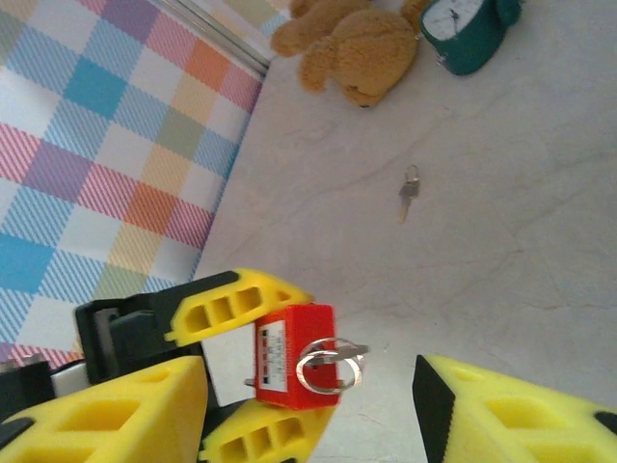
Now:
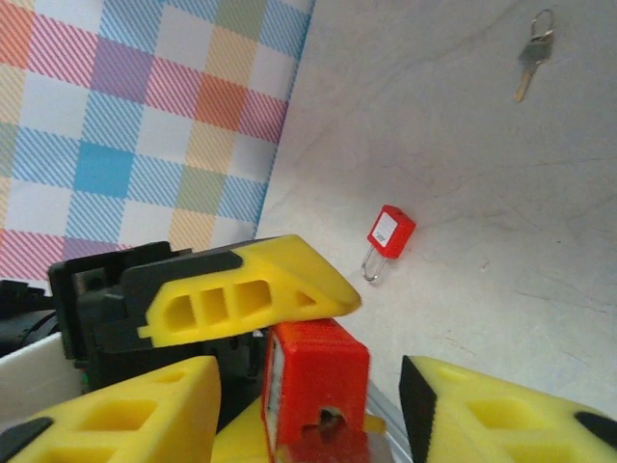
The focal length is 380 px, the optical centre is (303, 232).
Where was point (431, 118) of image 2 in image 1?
[340, 231]
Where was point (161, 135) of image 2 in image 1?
[87, 233]
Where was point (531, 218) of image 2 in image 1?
[416, 307]
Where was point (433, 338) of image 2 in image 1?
[348, 416]
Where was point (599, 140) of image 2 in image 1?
[452, 250]
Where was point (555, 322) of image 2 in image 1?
hidden
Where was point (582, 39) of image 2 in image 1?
[436, 185]
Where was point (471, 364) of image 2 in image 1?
[381, 434]
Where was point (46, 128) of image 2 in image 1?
out of view
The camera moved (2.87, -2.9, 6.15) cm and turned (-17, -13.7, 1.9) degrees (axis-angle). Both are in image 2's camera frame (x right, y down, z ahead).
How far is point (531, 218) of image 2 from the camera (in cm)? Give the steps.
Same point in image 1: (416, 307)
Lens distortion: small
With the camera's turn undone = (416, 307) rotated by (17, 13.7, -1.9) degrees = (524, 189)
Disparity in y = 189 − 218 = -29 px
Pixels from centre = 189 − 232 = -43 px
Depth = (focal length × move down − pixels from centre × move ahead) ÷ disparity = (380 × (-2.9) − (-43) × 6.15) ÷ (-29) = (-1102 − (-264.45)) ÷ (-29) = -837.55 ÷ (-29) = 28.9 cm
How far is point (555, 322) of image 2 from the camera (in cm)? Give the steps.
Same point in image 1: hidden, so can't triangulate
Depth by eye ≈ 26.0 cm
